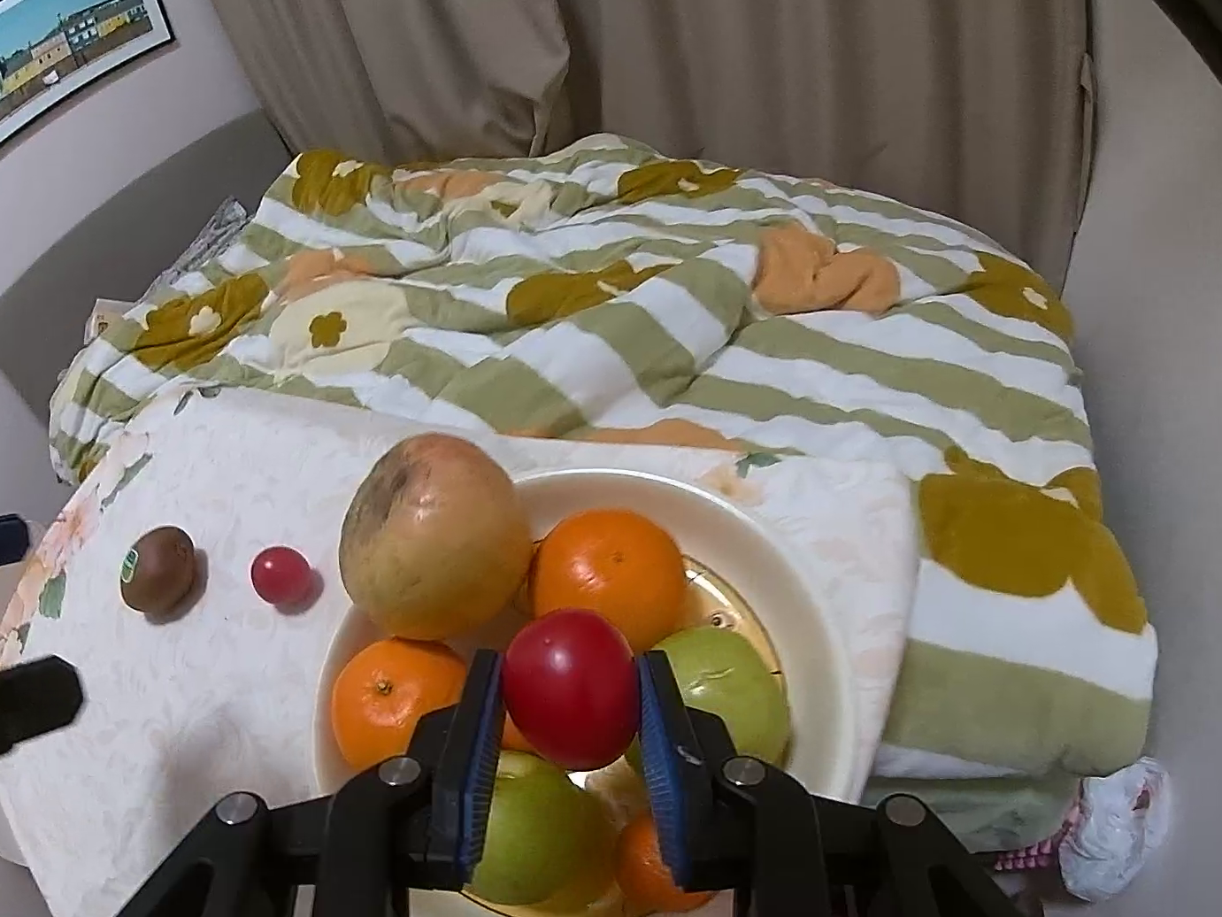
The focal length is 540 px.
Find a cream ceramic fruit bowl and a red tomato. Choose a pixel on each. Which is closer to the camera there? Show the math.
Cream ceramic fruit bowl: pixel (714, 532), depth ≈ 21.1 cm
Red tomato: pixel (566, 672), depth ≈ 10.5 cm
Comparison: 10.5 < 21.1
Closer to the camera: red tomato
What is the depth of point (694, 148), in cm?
102.9
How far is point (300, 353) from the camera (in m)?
0.748
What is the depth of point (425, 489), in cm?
16.4
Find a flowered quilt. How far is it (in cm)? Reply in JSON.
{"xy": [896, 357], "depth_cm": 53.2}
